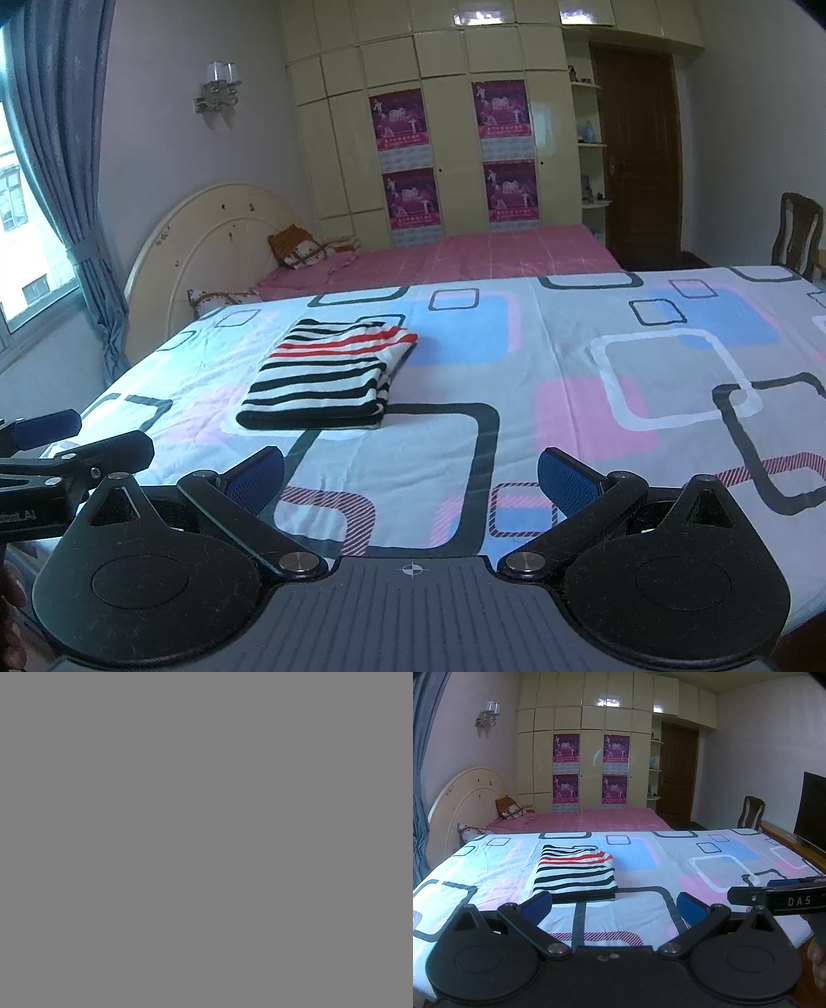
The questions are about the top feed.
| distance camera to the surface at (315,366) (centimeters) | 57.2 |
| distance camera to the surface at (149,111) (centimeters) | 121.0 |
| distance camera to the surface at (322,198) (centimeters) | 291.3 |
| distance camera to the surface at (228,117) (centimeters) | 178.6 |
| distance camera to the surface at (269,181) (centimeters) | 227.3 |
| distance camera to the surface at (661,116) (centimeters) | 236.5 |
